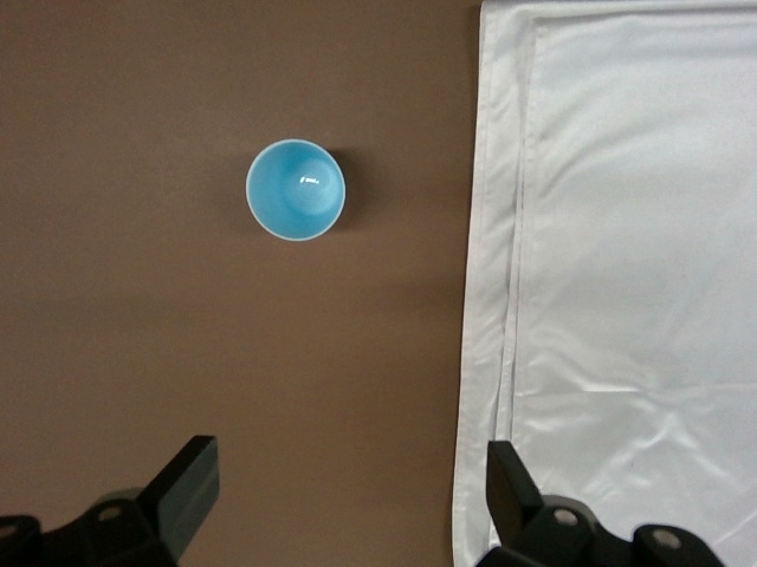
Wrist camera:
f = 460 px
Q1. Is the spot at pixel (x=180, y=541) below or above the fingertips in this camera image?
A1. below

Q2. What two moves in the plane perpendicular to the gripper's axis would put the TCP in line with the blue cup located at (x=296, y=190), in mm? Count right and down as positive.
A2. (-71, -130)

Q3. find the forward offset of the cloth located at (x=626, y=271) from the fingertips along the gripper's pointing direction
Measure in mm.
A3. 288

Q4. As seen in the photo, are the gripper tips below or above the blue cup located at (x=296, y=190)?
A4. below

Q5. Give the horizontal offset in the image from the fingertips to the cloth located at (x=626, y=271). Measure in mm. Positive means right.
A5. 248

